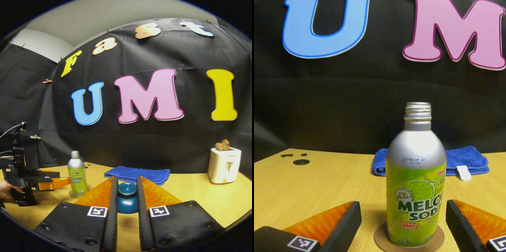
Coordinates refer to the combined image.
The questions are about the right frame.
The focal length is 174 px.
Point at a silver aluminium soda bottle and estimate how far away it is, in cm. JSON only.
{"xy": [416, 180], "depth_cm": 14.3}
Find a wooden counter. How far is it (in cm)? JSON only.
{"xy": [272, 196], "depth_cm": 24.1}
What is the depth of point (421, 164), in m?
0.143
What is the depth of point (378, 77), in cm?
46.0
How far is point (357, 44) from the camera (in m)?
0.421
